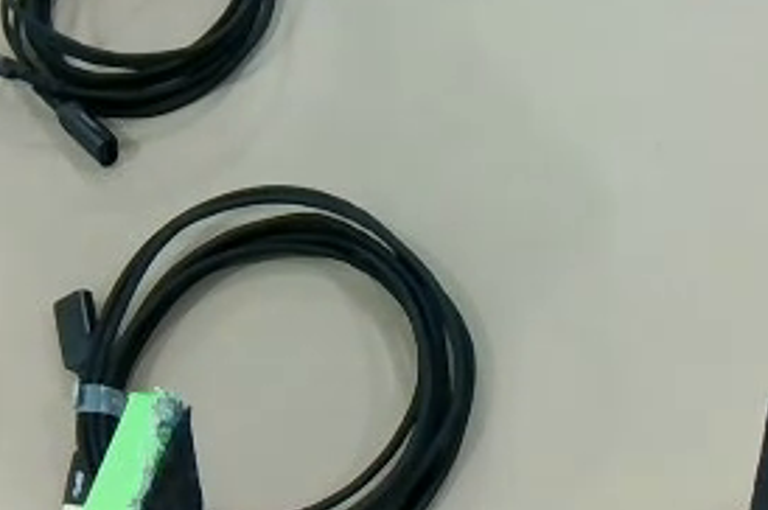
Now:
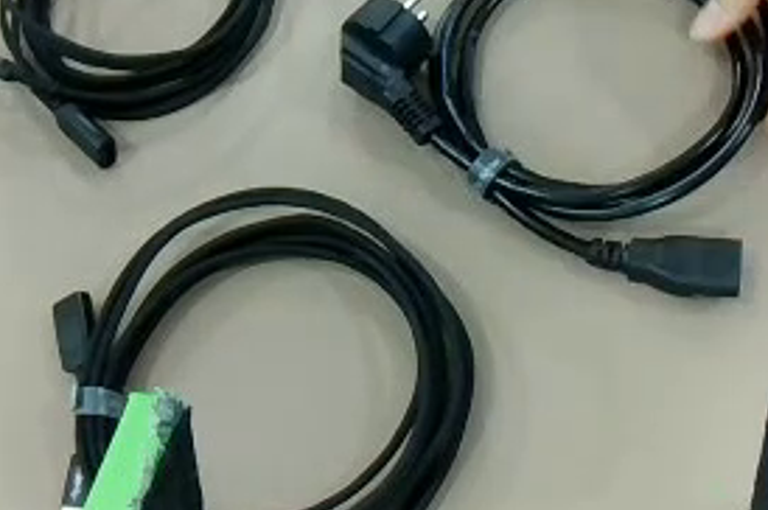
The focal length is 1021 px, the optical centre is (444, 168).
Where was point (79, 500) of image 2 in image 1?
[80, 498]
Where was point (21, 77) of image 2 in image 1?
[22, 74]
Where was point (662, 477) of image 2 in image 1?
[663, 476]
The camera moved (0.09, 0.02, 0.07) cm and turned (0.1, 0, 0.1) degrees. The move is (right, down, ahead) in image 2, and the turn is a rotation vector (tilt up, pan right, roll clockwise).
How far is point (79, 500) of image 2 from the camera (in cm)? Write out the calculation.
Same point in image 1: (80, 498)
Lens distortion: too large to triangulate
Estimated depth ≈ 36.0 cm
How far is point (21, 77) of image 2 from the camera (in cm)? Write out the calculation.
Same point in image 1: (22, 74)
Lens distortion: too large to triangulate
Estimated depth ≈ 43.9 cm
